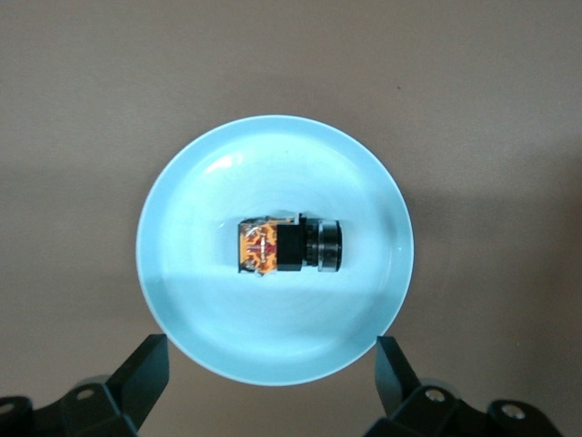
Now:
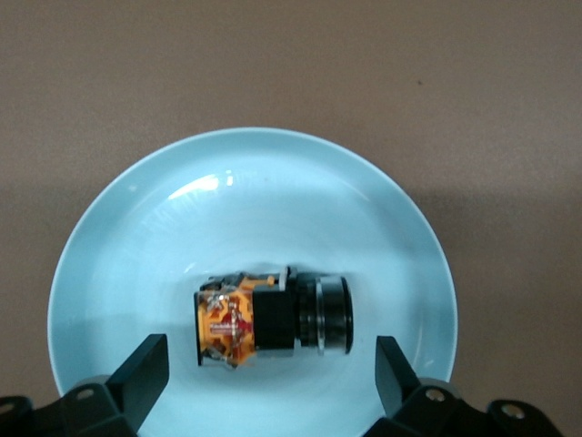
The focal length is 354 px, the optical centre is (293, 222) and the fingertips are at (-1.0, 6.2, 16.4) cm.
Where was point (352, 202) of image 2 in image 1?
[347, 171]
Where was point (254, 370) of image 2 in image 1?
[275, 277]
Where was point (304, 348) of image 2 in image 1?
[308, 265]
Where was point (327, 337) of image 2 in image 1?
[325, 258]
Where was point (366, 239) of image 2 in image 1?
[356, 198]
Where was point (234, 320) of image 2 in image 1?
[263, 243]
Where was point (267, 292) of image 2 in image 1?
[286, 226]
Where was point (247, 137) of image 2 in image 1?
[275, 121]
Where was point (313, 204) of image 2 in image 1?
[320, 171]
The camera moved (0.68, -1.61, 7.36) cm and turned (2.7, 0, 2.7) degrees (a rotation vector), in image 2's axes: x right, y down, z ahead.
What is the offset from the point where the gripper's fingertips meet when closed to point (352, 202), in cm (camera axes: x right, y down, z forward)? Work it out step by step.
Same point in image 1: (347, 171)
Lens distortion: small
Without the rotation = (347, 171) rotated by (-2.7, 0, -2.7) degrees = (345, 185)
Parallax in y = 185 - 202 = -17 px
Pixels from centre = 185 - 222 = -37 px
Depth = (focal length * move down - pixels from centre * move ahead) / parallax = (354 * (-1.61) - (-37) * 7.36) / (-17) = (-569.94 - (-272.32)) / (-17) = -297.62 / (-17) = 17.5 cm
Right of the camera = (x - centre x) * depth / focal length = (352 - 293) * 17.5 / 354 = 2.9 cm
Down from the camera = (y - centre y) * depth / focal length = (202 - 222) * 17.5 / 354 = -1.0 cm
From the fingertips = (right, down, depth) - fingertips = (2.9, -1.0, 17.5) - (-1.0, 6.2, 16.4) = (3.9, -7.2, 1.1) cm
Between the fingers? no
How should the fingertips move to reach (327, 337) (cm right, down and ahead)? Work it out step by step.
Same point in image 1: (325, 258)
Lens distortion: small
Without the rotation = (325, 258) rotated by (-2.7, 0, -2.7) degrees = (327, 273)
Parallax in y = 273 - 337 = -64 px
Pixels from centre = 273 - 222 = 51 px
Depth = (focal length * move down - pixels from centre * move ahead) / parallax = (354 * (-1.61) - 51 * 7.36) / (-64) = (-569.94 - 375.36) / (-64) = -945.3 / (-64) = 14.8 cm
Right of the camera = (x - centre x) * depth / focal length = (327 - 293) * 14.8 / 354 = 1.4 cm
Down from the camera = (y - centre y) * depth / focal length = (337 - 222) * 14.8 / 354 = 4.8 cm
From the fingertips = (right, down, depth) - fingertips = (1.4, 4.8, 14.8) - (-1.0, 6.2, 16.4) = (2.4, -1.4, -1.6) cm
Between the fingers? maybe
